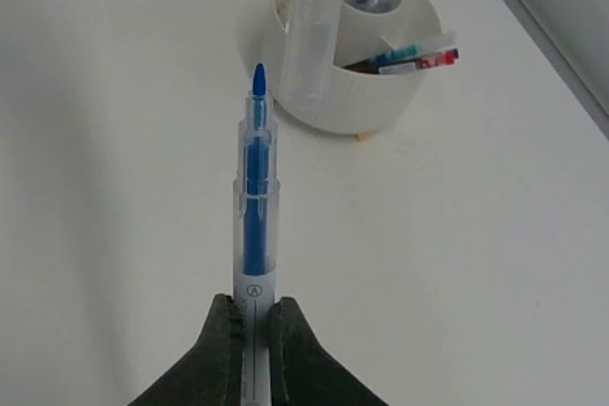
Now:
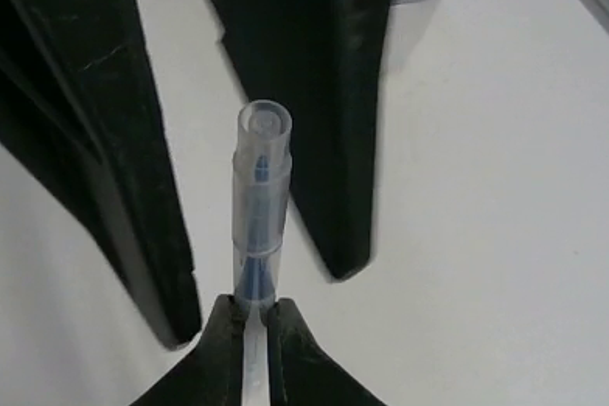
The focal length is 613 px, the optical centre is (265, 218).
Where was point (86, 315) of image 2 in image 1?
[93, 330]
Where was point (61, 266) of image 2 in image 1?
[74, 286]
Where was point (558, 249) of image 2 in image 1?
[522, 299]
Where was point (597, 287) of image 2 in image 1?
[556, 336]
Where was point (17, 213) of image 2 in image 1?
[39, 237]
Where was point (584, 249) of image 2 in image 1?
[547, 301]
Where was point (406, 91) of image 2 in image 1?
[394, 148]
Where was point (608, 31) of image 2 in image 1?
[583, 105]
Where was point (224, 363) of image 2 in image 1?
on the gripper
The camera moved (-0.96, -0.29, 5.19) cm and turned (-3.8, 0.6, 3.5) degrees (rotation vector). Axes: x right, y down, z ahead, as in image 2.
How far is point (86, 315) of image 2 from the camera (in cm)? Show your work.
In image 1: (93, 330)
Lens distortion: small
Without the rotation = (93, 330) rotated by (3.8, -0.6, -3.5) degrees = (94, 299)
Parallax in y = 299 - 315 = -16 px
Pixels from centre = 299 - 218 = 81 px
Depth = (focal length · move down - pixels from centre · move ahead) / parallax = (613 · (-0.29) - 81 · 5.19) / (-16) = (-177.77 - 420.39) / (-16) = -598.16 / (-16) = 37.4 cm
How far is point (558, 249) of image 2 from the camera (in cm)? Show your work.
In image 1: (522, 299)
Lens distortion: small
Without the rotation = (522, 299) rotated by (3.8, -0.6, -3.5) degrees = (516, 242)
Parallax in x = 516 - 558 = -42 px
Pixels from centre = 516 - 265 = 251 px
Depth = (focal length · move right - pixels from centre · move ahead) / parallax = (613 · (-0.96) - 251 · 5.19) / (-42) = (-588.48 - 1302.69) / (-42) = -1891.17 / (-42) = 45.0 cm
